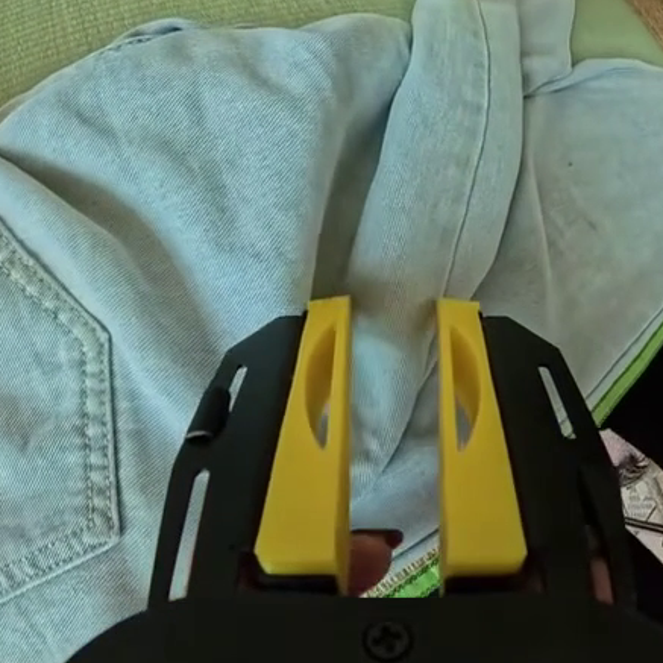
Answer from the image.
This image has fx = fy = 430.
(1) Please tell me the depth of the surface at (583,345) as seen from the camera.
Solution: Close to 10.1 in.
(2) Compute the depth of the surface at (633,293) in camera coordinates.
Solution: 11.2 in, roughly.
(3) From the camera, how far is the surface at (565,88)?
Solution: It's roughly 12.6 in from the lens.
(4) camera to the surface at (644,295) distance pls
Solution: Estimated at 11.3 in.
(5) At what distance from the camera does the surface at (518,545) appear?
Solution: Maybe 2.4 in.
